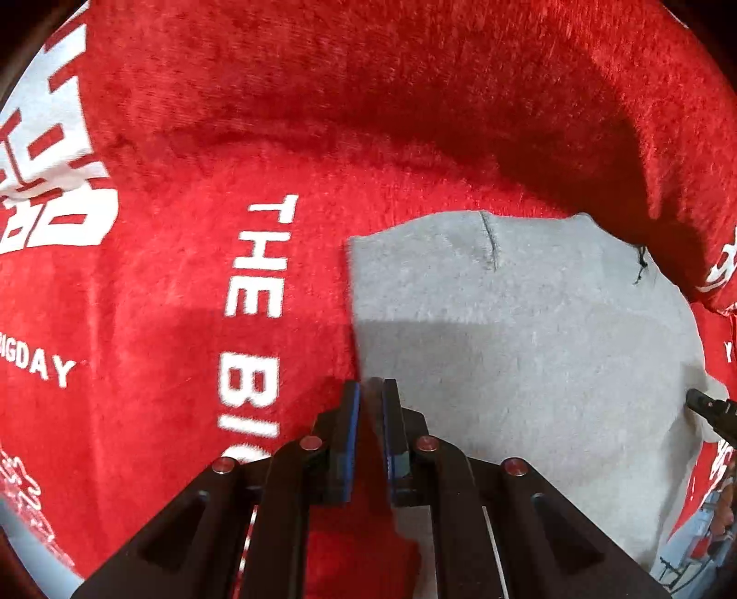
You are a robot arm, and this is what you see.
Please tell me the depth of the small grey garment at [530, 350] as seen from the camera.
[A] 16.5 cm
[B] 35.5 cm
A
Please identify which of point [444, 117] and point [255, 175] is nearest the camera.
[A] point [444, 117]
[B] point [255, 175]
A
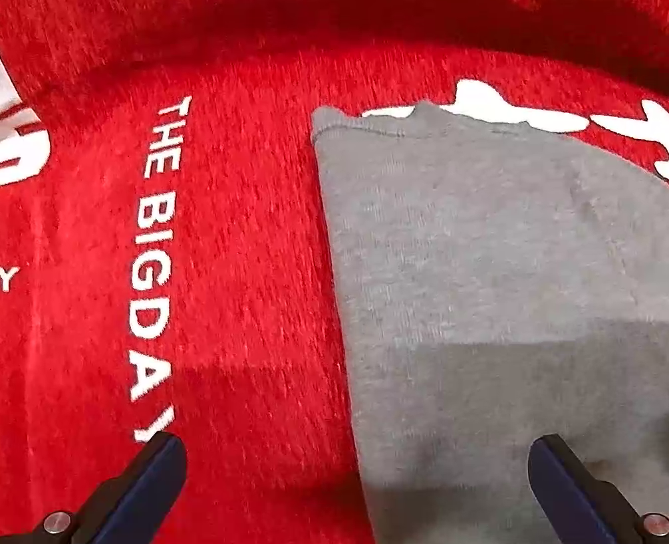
Please tell me the depth of point [581, 114] as seen from the camera.
[A] 47.9 cm
[B] 130.3 cm
[C] 79.0 cm
[D] 29.1 cm
D
Please identify which of the grey knitted garment at [511, 329] and the red seat cushion at [232, 236] is nearest the camera.
[A] the grey knitted garment
[B] the red seat cushion
A
